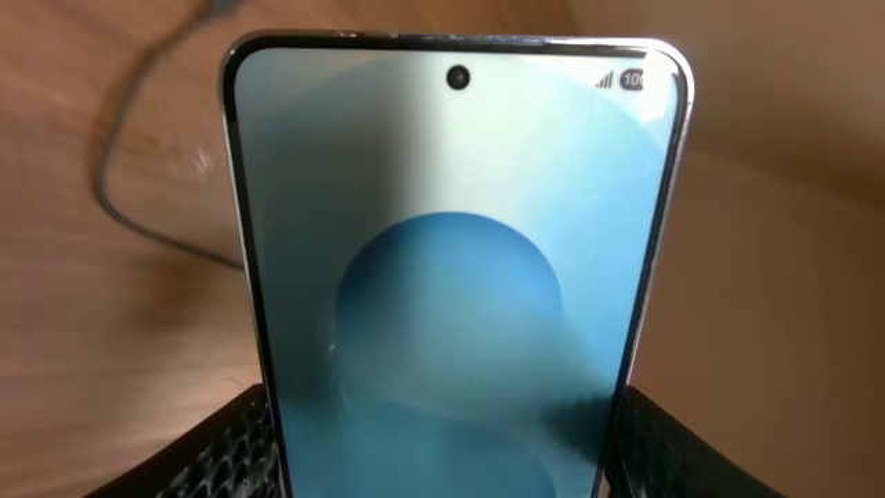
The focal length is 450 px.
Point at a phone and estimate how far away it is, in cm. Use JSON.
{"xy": [452, 161], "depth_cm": 7.2}
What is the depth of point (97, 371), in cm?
30.8
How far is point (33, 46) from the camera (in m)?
0.21
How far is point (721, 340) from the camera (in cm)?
80.9
